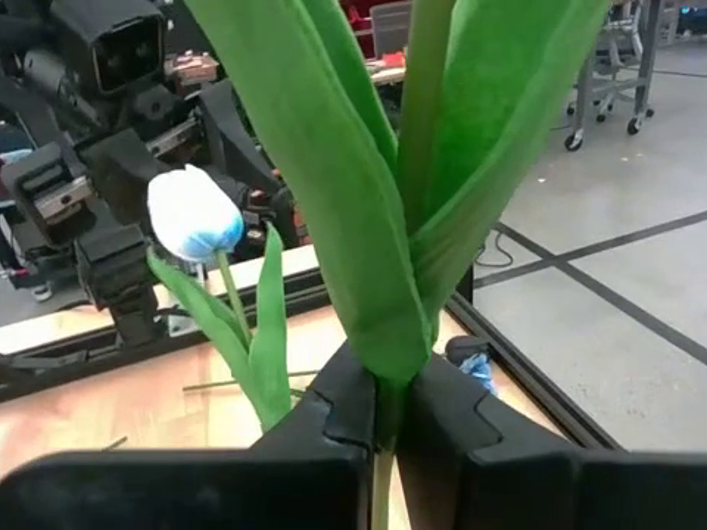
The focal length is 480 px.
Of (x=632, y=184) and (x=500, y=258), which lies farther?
(x=632, y=184)

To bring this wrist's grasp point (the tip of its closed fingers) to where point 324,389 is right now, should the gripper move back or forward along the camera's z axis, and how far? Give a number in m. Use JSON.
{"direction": "back", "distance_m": 0.035}

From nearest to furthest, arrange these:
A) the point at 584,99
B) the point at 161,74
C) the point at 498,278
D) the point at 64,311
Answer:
the point at 161,74
the point at 64,311
the point at 498,278
the point at 584,99

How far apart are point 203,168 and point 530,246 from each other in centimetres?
227.6

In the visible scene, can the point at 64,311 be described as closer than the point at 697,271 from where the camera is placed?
Yes

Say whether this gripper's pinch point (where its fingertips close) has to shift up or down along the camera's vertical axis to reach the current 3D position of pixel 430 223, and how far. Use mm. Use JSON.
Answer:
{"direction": "up", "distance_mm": 26}

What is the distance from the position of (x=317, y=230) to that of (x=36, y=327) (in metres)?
0.754

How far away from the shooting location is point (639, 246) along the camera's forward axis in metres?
2.243

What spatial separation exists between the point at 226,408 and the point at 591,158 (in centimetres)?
338.2

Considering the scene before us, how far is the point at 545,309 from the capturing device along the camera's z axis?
1.923 metres

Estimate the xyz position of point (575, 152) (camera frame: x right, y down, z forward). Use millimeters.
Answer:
(1570, -800, 3407)

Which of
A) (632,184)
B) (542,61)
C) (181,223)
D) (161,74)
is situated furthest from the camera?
(632,184)

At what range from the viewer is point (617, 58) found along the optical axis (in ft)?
11.842

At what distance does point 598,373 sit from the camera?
5.218ft

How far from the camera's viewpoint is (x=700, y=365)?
156.6cm

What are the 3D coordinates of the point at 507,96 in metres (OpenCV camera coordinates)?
(0.024, -0.026, 0.075)

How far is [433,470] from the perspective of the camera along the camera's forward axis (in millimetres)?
71

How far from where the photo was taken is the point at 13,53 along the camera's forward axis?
0.299 meters

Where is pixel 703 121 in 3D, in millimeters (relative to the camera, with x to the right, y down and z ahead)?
(2597, -1067, 3578)

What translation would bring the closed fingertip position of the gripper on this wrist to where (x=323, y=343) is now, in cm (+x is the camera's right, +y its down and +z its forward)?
(-4.3, 7.4, 45.0)

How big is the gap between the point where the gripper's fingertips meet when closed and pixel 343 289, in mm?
35

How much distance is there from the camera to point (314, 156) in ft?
0.226

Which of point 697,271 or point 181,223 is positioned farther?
point 697,271

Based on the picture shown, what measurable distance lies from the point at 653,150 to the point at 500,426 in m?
3.812

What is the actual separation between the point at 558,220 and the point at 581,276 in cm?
57.3

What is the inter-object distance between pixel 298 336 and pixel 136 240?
0.712ft

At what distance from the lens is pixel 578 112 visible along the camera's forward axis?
11.495 ft
